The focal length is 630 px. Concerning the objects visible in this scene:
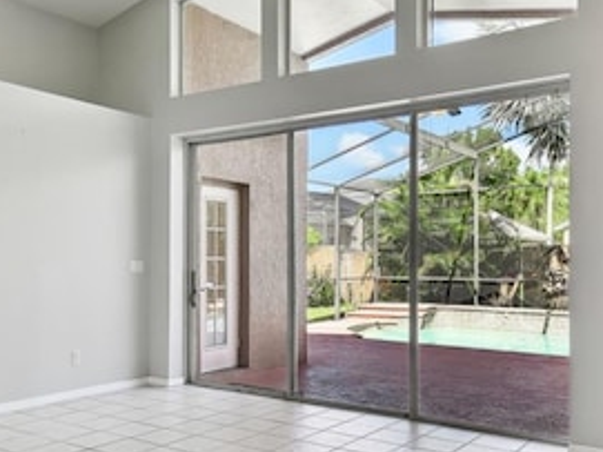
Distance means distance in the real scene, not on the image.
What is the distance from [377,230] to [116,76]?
3225mm

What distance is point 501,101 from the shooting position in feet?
14.9

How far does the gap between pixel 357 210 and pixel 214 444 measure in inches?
99.1

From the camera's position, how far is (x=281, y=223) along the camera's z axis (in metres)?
6.77

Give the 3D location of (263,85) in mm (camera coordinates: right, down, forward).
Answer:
(-331, -1197, 5535)

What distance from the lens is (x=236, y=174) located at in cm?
664

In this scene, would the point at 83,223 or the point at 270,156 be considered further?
the point at 270,156

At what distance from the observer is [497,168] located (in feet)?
15.7

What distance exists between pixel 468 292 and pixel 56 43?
15.4 ft

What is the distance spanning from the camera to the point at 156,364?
6096mm

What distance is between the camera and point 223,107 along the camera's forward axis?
5797mm

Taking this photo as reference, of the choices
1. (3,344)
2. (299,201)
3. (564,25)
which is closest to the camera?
(564,25)

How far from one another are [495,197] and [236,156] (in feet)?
9.33

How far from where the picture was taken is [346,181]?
578 cm

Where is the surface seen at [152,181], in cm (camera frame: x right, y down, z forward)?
(-148, -43, 627)

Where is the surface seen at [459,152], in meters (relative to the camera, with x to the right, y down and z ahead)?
(1.21, -0.55, 4.88)

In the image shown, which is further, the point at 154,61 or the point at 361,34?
the point at 154,61

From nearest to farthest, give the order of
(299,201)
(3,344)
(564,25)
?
(564,25) < (3,344) < (299,201)

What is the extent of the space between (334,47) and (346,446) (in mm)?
3171

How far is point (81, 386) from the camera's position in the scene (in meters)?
5.53

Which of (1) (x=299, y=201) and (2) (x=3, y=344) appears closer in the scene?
(2) (x=3, y=344)

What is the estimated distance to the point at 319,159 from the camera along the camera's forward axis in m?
5.83

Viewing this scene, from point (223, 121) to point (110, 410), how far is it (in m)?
2.71
